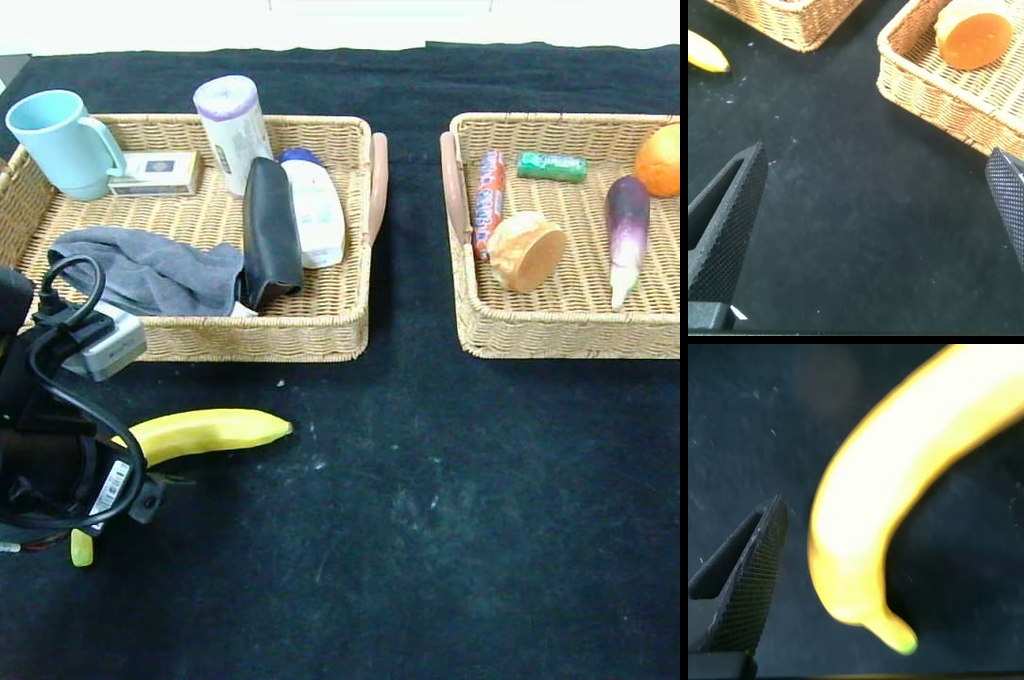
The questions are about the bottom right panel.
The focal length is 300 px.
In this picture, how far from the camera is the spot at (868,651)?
approx. 173 millimeters

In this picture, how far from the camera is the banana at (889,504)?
approx. 106 millimeters

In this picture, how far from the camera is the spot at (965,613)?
approx. 160 millimeters

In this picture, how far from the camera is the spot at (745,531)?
approx. 98 millimeters

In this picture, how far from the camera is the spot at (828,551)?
approx. 114 millimeters

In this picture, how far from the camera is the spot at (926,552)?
approx. 150 millimeters

